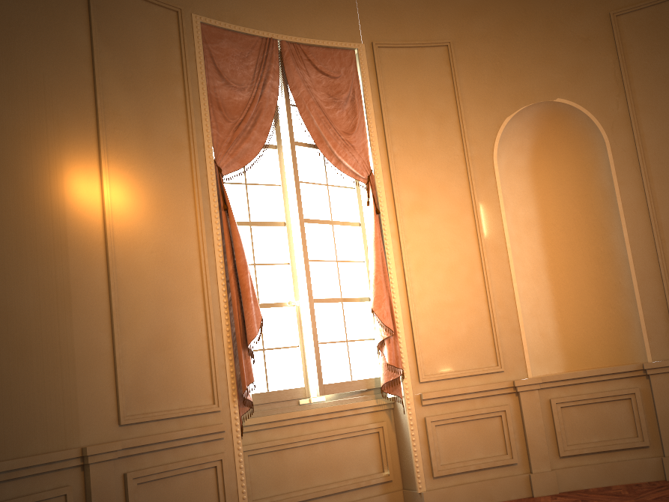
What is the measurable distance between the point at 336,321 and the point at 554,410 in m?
1.83

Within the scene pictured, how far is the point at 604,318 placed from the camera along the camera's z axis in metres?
5.46

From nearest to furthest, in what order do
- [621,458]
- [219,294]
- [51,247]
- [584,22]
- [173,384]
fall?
[51,247]
[173,384]
[219,294]
[621,458]
[584,22]

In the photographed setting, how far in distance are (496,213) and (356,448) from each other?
2179 millimetres

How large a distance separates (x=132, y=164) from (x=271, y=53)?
157 centimetres

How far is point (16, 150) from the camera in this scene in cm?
366

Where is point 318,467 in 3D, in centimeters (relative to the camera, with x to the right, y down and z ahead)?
(-12, 158, 481)

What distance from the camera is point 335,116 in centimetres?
535

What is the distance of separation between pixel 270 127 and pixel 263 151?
22cm

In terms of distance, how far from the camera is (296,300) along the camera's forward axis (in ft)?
16.5

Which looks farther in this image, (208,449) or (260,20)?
(260,20)

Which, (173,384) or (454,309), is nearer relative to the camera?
(173,384)

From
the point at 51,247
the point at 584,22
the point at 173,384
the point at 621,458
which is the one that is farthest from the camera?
the point at 584,22

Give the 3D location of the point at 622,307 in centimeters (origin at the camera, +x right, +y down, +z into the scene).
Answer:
(238, 46, 531)

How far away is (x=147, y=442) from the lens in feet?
12.6

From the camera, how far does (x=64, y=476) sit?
11.4 ft

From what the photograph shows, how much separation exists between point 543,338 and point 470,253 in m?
1.02

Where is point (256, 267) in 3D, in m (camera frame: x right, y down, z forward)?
(-0.57, 0.12, 4.97)

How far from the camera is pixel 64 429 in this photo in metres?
3.52

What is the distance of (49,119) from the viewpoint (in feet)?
12.8

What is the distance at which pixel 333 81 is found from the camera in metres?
5.38

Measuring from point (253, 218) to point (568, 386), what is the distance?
9.10 ft
